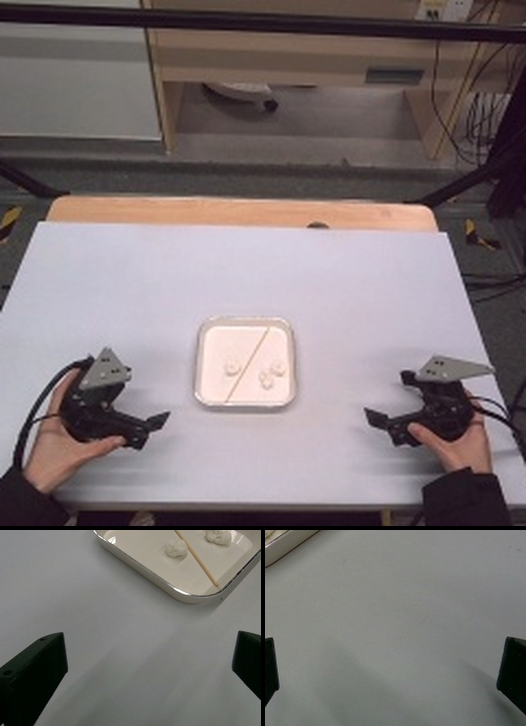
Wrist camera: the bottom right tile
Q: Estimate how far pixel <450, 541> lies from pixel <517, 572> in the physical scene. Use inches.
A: 1.9 inches
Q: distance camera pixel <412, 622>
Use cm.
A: 13.0 centimetres
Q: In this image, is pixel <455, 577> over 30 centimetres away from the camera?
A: No
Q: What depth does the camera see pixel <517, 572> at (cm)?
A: 14.7 centimetres
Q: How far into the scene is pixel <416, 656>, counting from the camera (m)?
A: 0.118 metres
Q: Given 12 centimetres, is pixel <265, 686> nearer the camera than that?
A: Yes
